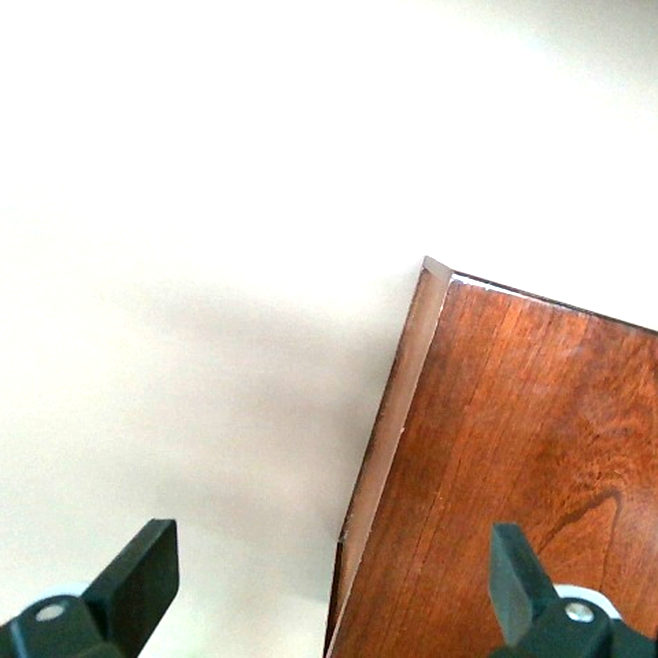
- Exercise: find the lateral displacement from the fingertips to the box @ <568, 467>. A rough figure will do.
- 149 mm to the right
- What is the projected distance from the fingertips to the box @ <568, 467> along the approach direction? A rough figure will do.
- 200 mm
